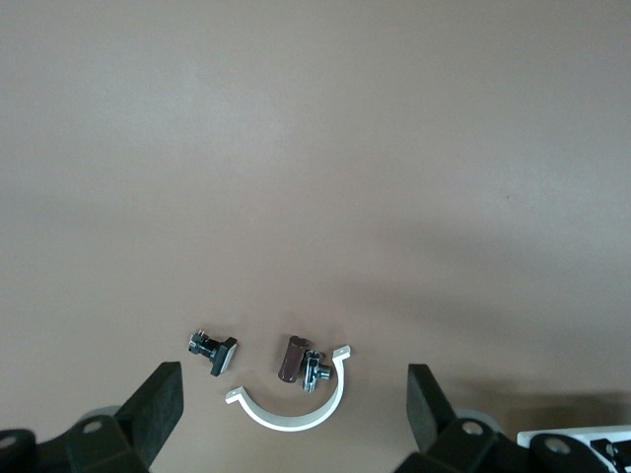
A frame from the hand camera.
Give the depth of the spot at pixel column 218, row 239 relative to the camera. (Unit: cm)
~54.3 cm
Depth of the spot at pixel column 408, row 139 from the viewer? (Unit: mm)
~510 mm
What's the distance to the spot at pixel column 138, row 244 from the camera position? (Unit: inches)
~21.6 in
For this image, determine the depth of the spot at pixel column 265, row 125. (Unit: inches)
~20.2 in
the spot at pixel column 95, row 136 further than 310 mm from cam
yes
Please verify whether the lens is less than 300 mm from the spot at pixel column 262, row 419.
no
